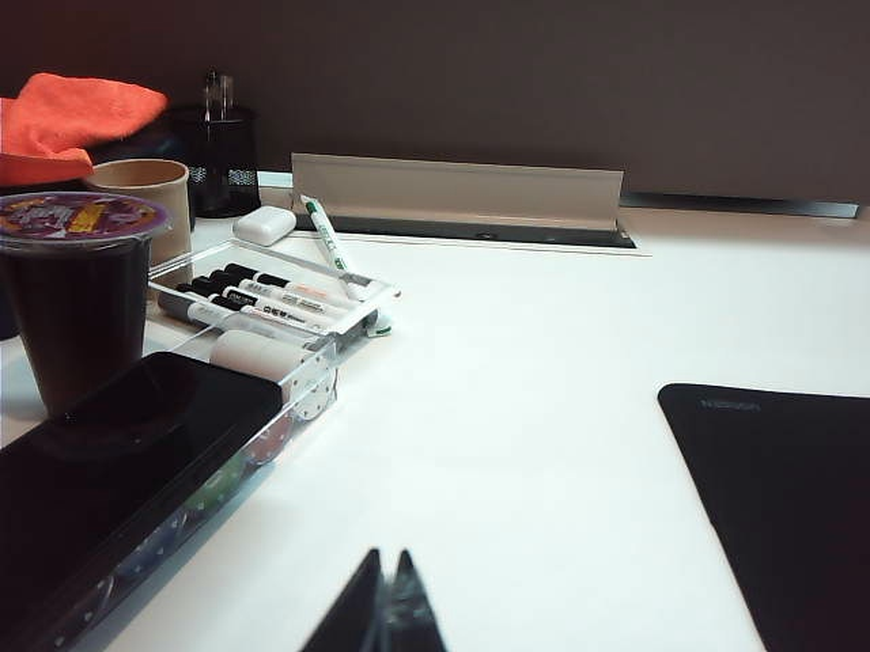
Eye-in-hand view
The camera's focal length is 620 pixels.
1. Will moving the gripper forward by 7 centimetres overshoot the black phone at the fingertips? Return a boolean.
False
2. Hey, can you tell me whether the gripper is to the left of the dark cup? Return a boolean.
False
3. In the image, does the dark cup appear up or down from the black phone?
Up
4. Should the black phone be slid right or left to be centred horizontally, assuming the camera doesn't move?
Right
